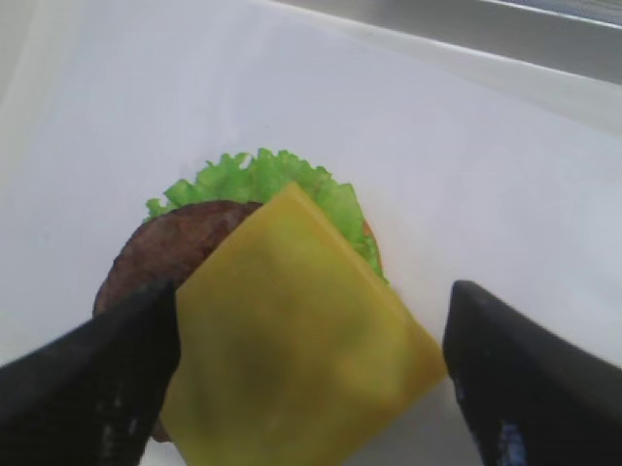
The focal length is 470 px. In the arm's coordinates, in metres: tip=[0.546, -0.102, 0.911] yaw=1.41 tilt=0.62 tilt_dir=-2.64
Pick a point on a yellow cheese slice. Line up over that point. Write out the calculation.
Yellow cheese slice: pixel (305, 354)
Where the gripper would land: (357, 304)
Error right in the image ≈ -0.018 m
Error up in the image ≈ -0.017 m
Image right, in the arm's axes = (cos(yaw), sin(yaw)) = (cos(1.41), sin(1.41)) = (0.160, 0.987)
Image up, in the arm's axes = (-sin(yaw), cos(yaw)) = (-0.987, 0.160)
Move = error right * image right + error up * image up = -0.018 * (0.160, 0.987) + (-0.017) * (-0.987, 0.160) = (0.014, -0.020) m
Goal = tip + move = (0.546, -0.102) + (0.014, -0.020) = (0.560, -0.122) m
Length of the move = sqrt(0.014^2 + (-0.020)^2) = 0.024 m
Already lined up (within 0.02 m)? 0.024 >= 0.02, so no
